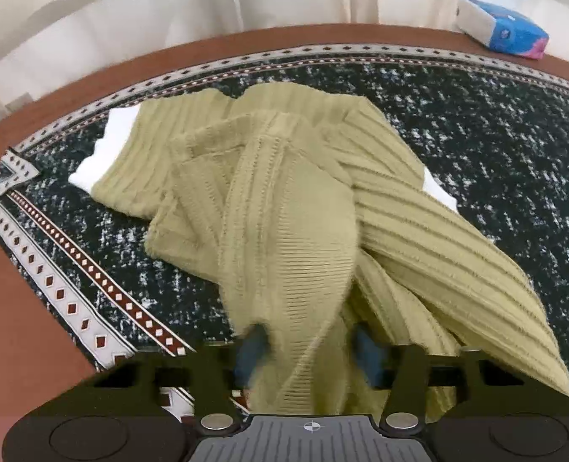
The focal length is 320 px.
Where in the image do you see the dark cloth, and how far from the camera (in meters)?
<508, 158>, 0.211 meters

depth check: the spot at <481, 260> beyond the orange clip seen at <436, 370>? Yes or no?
This image doesn't seem to have an orange clip in it.

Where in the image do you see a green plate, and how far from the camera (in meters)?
I can't see the green plate here.

